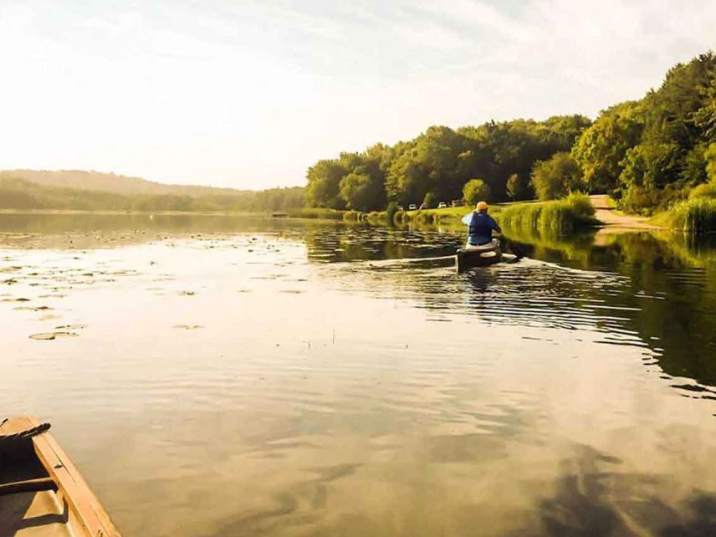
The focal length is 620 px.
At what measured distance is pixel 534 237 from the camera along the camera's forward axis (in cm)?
5149

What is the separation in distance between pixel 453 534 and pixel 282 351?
7.52 m

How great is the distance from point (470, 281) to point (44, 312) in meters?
13.8

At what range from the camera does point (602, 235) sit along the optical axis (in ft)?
176

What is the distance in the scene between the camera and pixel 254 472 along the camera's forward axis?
272 inches

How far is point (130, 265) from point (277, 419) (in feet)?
75.9

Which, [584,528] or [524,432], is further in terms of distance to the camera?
[524,432]

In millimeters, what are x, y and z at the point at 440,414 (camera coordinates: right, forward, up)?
(1167, 8642, -2061)

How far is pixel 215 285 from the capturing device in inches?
894

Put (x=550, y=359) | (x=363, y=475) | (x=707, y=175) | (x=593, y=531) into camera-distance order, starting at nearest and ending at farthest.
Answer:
(x=593, y=531)
(x=363, y=475)
(x=550, y=359)
(x=707, y=175)

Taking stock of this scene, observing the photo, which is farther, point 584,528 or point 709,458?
point 709,458

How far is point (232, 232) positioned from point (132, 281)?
44.5m

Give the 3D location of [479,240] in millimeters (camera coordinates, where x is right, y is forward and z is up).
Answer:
(5614, 28186, 1278)

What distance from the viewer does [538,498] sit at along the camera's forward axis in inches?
238

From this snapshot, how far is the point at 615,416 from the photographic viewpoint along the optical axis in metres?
8.29

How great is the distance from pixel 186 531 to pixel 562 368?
23.9ft

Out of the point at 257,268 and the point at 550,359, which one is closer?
the point at 550,359

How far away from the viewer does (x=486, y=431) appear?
7913mm

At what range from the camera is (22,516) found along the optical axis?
5.36 m

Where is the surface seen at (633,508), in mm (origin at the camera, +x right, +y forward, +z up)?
(2670, 5763, -2326)

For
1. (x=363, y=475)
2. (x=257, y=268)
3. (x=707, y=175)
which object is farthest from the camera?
(x=707, y=175)

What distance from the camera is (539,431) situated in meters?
7.83

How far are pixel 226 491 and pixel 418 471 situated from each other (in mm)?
2033
